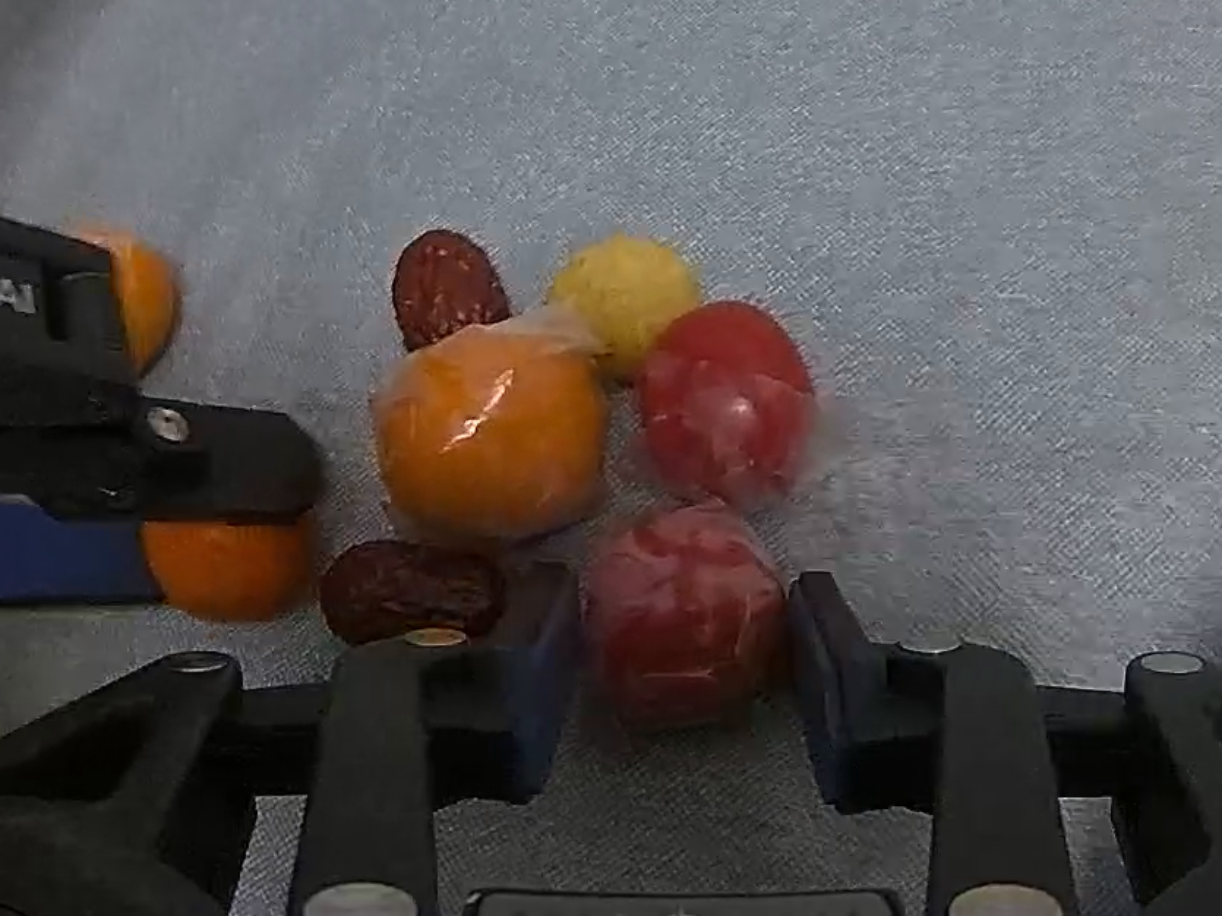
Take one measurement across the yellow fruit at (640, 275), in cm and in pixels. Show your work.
Real size ≈ 2.1 cm
Opposite edges: (586, 329), (670, 246)
Size in the image = √((670 - 586)² + (329 - 246)²) = 118 px
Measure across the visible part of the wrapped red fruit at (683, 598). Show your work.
Real size ≈ 3.0 cm
Opposite edges: (672, 504), (699, 723)
Size in the image = √((699 - 672)² + (723 - 504)²) = 221 px
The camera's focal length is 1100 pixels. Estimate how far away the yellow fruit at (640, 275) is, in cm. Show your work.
Distance = focal length × real size / size in the image = 1100 × 2.1 / 118 = 19.6 cm
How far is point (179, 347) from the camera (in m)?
0.240
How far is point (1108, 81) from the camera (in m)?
0.214
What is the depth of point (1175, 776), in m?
0.072
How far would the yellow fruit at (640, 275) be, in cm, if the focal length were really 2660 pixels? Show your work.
Distance = focal length × real size / size in the image = 2660 × 2.1 / 118 = 47.3 cm
